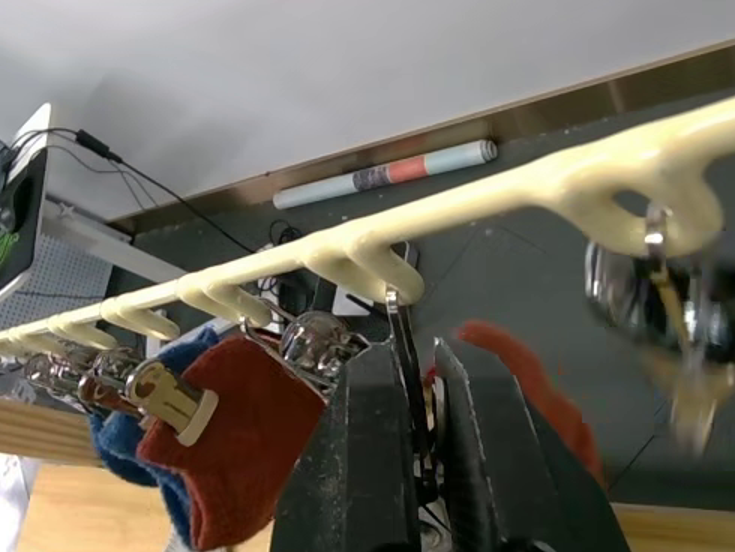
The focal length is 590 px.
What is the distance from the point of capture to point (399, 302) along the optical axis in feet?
0.32

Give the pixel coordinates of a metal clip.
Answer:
(404, 380)

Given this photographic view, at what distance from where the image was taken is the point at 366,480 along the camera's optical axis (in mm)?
63

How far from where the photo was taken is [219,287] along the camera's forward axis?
113 millimetres

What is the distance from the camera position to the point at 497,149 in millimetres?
1200

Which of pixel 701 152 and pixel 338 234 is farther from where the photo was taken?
pixel 338 234

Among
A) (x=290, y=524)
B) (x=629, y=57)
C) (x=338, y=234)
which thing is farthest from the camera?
(x=629, y=57)

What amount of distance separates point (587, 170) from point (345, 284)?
0.04 meters

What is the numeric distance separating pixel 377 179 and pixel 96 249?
604 mm

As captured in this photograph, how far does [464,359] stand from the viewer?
8.5cm

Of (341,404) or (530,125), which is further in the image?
(530,125)

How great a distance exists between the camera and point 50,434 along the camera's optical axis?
21.04 inches

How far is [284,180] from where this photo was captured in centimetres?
150.0

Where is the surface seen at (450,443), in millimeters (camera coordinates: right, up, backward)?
(11, -23, -80)

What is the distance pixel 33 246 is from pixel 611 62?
100.9 centimetres

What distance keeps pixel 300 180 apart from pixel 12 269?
0.71 m

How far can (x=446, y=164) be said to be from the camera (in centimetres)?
121.4

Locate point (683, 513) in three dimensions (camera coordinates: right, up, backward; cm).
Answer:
(14.7, -11.1, -26.6)
